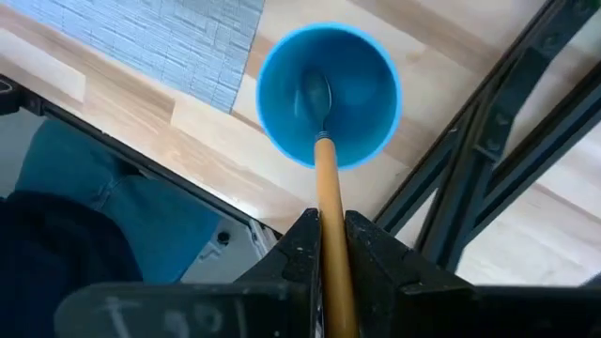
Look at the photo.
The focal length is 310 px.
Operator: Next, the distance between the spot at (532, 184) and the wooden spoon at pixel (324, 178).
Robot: 8.8 inches
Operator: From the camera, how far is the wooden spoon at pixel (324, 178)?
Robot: 4.4 inches
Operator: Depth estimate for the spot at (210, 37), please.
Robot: 10.3 inches
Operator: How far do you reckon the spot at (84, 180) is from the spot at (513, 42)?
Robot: 30.5 inches
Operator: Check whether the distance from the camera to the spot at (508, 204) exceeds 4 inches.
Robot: Yep
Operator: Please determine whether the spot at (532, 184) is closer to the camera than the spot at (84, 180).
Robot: Yep
